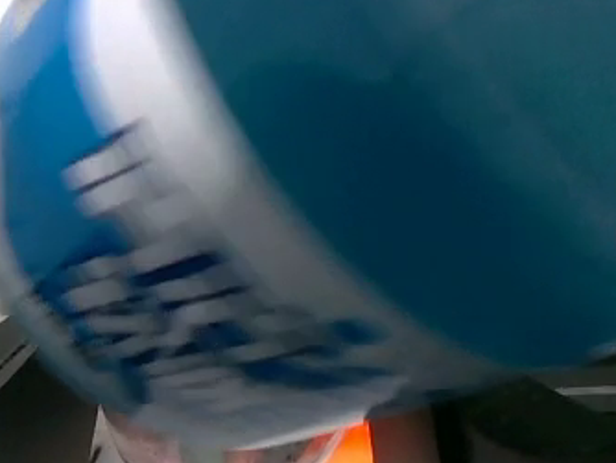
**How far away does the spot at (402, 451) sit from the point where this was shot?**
0.102m.

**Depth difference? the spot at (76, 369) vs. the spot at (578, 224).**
0.025m.

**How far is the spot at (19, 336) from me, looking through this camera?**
0.101m.

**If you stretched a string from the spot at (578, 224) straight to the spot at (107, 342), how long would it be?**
0.039m.

